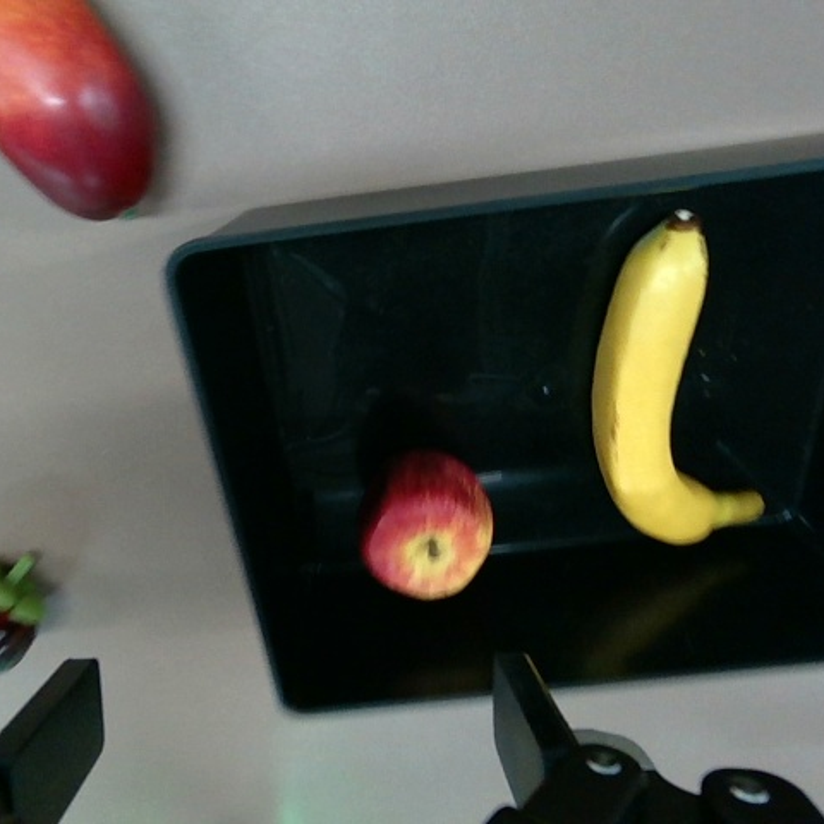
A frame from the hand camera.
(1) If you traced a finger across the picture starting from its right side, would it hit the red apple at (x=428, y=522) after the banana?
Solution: yes
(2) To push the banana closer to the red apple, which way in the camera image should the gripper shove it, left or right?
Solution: left
